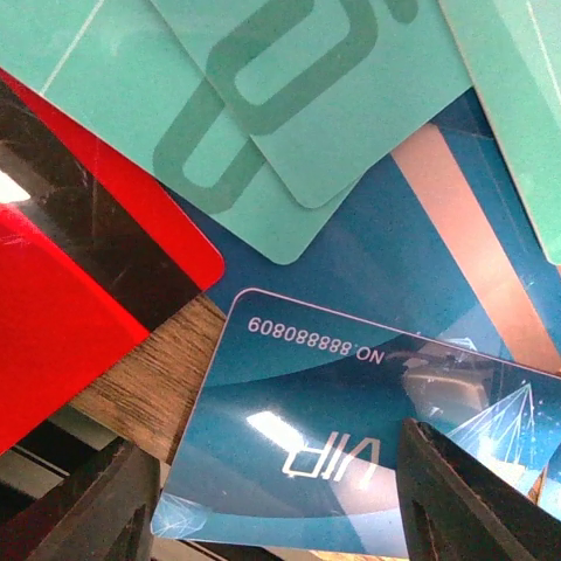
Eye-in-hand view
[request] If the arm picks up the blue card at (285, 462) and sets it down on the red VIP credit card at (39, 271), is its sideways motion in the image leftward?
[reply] Yes
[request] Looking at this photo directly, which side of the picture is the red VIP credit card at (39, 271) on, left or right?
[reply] Left
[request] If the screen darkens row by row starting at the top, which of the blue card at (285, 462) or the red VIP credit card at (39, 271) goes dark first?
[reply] The red VIP credit card
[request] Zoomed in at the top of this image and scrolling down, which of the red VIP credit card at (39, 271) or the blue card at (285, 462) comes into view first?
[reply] The red VIP credit card
